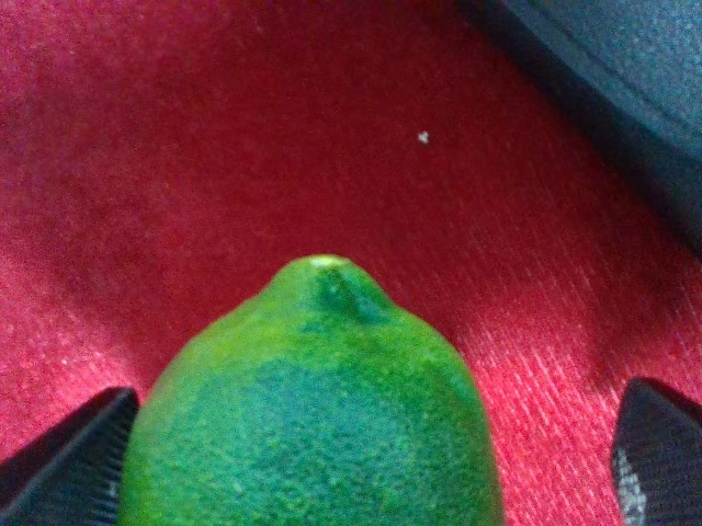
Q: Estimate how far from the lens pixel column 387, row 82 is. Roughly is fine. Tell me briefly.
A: 121 millimetres from the camera.
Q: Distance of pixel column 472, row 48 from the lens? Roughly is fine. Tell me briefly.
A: The depth is 118 millimetres.
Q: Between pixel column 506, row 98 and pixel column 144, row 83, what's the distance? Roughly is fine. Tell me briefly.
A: Around 67 millimetres, point to point.
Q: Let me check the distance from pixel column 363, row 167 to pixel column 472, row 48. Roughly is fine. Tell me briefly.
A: Best guess: 28 millimetres.
